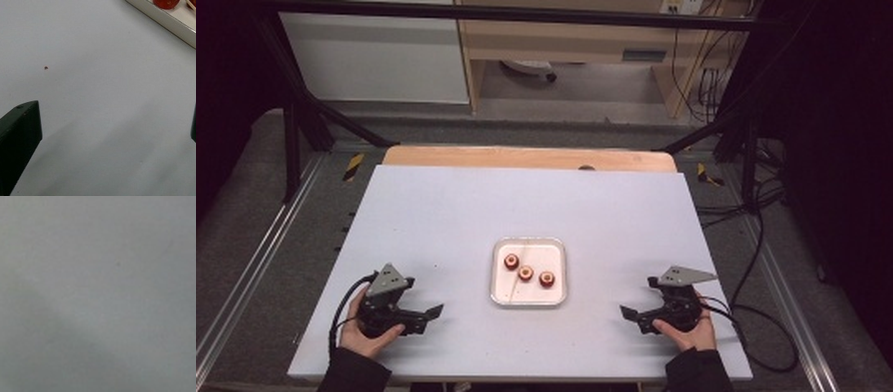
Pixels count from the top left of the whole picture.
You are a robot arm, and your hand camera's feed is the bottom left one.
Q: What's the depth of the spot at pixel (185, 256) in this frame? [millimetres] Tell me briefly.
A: The camera is 128 millimetres from the spot at pixel (185, 256).
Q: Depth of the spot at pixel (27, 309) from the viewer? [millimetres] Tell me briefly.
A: 123 millimetres.
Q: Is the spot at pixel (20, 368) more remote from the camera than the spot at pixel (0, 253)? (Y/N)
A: N.
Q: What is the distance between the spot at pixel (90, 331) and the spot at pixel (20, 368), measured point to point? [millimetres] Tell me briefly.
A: Just about 25 millimetres.
